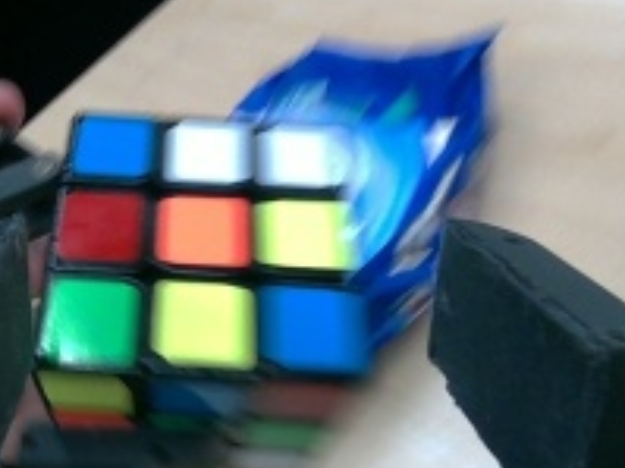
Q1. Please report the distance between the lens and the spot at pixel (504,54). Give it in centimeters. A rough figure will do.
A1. 37 cm

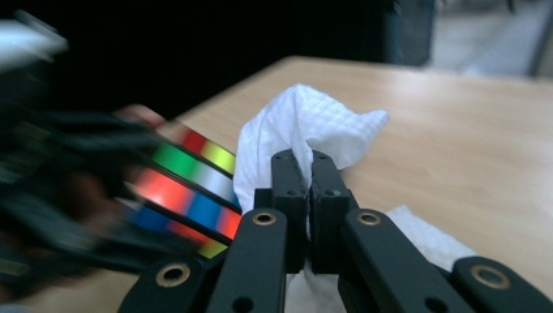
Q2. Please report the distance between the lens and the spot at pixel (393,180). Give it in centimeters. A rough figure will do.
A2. 29 cm

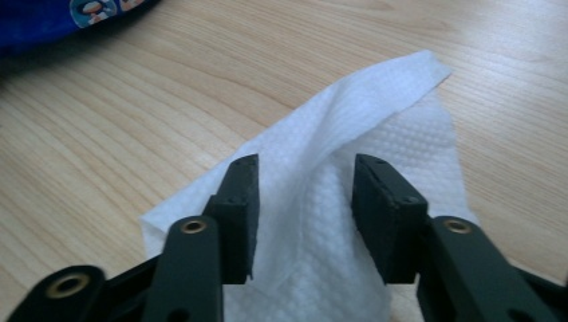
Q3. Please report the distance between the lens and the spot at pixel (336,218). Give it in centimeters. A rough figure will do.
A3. 9 cm

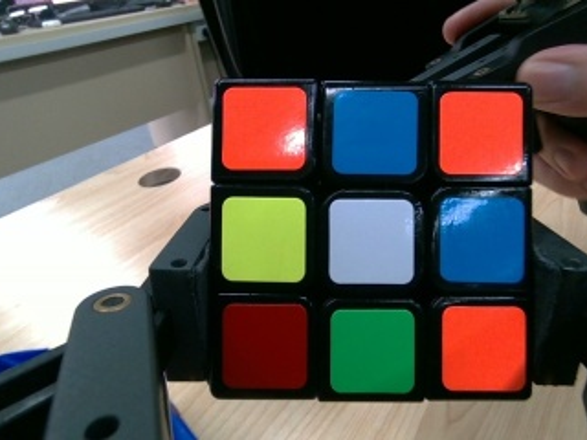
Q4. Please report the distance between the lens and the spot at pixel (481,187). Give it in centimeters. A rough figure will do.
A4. 7 cm

